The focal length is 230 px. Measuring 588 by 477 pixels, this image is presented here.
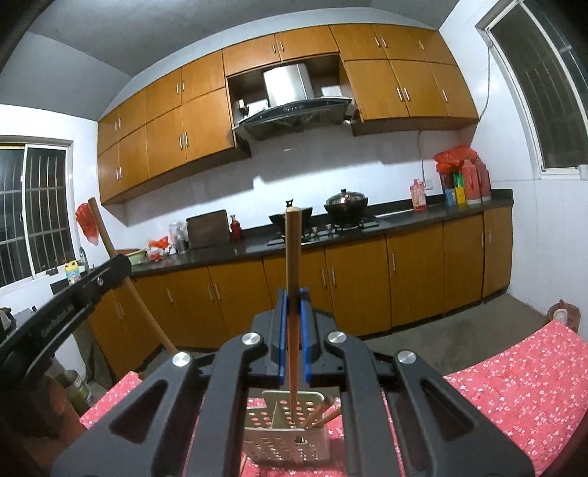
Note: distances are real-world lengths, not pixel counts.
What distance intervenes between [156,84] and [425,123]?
7.765 feet

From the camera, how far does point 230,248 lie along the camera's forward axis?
5.232 ft

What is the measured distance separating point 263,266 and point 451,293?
1.31 m

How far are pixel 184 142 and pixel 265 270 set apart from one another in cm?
116.0

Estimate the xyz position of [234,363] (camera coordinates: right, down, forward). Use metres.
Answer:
(-0.019, 0.040, 0.064)

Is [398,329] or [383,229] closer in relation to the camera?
[383,229]

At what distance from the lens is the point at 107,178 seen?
63.77 inches

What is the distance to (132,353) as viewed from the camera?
1251mm

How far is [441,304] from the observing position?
1.29 metres

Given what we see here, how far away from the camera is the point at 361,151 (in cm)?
172.3

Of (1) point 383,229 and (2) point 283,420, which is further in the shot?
(1) point 383,229

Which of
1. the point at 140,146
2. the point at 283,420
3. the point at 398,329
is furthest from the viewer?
the point at 140,146

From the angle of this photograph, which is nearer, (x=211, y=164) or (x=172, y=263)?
(x=172, y=263)

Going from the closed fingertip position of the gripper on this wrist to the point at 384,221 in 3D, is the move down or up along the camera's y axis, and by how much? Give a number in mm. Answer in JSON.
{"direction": "up", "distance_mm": 157}

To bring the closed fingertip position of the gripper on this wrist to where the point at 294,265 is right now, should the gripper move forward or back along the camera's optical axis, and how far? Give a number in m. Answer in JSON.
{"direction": "back", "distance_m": 0.028}

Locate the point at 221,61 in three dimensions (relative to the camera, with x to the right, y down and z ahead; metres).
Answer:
(-0.582, -1.447, 1.337)

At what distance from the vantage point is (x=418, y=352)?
110.2 centimetres

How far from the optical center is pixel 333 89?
65.14 inches

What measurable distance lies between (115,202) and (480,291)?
137.80 inches

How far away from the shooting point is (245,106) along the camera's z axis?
1.70 meters

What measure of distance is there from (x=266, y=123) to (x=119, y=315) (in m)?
1.78

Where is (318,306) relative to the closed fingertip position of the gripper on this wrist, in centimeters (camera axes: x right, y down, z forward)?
(15.8, 38.7, 124.3)

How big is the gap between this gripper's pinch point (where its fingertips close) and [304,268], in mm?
1221

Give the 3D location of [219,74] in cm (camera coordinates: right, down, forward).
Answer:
(-58.4, -130.5, 136.2)

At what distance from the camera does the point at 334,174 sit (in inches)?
69.92

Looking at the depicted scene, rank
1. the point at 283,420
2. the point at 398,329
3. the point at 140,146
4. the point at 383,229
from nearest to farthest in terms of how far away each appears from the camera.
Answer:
the point at 283,420 < the point at 383,229 < the point at 398,329 < the point at 140,146

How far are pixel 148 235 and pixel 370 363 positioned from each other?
8.326 ft
